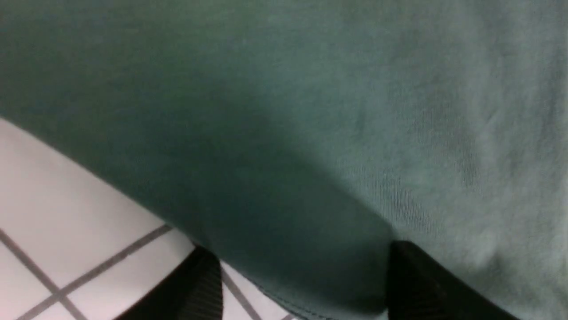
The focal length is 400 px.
what depth is the spot at (246,127) at
4.6 inches

Calculate the distance from the spot at (246,127) to the spot at (85,222).
2.1 inches

Next, the distance between the spot at (294,175) and the spot at (16,267).
3.2 inches

Is the spot at (443,252) in front of the spot at (85,222), as seen from the camera?
no

How far is the spot at (294,175) from me, looking through this camera?
4.8 inches

What's the distance between the spot at (446,113) and the spot at (443,252)?
1.9 inches

